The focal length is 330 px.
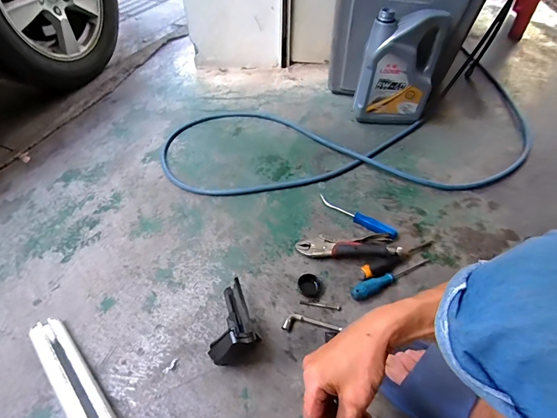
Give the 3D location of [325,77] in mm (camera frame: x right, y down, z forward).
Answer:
(170, -469, 1174)

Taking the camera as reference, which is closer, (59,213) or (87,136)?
(59,213)

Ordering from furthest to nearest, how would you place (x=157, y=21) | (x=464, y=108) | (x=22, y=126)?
1. (x=157, y=21)
2. (x=22, y=126)
3. (x=464, y=108)

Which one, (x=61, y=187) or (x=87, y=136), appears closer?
(x=61, y=187)

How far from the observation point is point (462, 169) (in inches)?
35.23

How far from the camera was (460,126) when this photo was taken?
1008 millimetres

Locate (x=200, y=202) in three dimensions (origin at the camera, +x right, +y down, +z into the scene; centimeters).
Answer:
(-19.8, -1.8, 83.7)

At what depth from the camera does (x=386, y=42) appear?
2.766ft

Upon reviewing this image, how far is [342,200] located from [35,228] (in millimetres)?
790

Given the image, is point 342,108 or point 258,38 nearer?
point 342,108

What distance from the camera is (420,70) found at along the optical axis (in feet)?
2.979

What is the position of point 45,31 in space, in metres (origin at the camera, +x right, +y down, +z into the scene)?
(-0.921, -0.703, 1.299)

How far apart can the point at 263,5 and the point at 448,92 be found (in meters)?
0.704

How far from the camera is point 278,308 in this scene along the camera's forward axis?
63.9 cm

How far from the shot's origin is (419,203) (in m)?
0.811

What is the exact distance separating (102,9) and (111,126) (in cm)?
61.0

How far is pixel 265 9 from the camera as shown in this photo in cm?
113.5

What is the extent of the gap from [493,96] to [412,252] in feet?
2.521

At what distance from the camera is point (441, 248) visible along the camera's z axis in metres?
0.717

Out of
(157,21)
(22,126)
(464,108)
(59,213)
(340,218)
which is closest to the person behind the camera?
(340,218)

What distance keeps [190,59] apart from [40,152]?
70.1 cm

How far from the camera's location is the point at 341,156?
0.923m

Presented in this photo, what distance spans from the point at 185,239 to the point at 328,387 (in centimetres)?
51.5
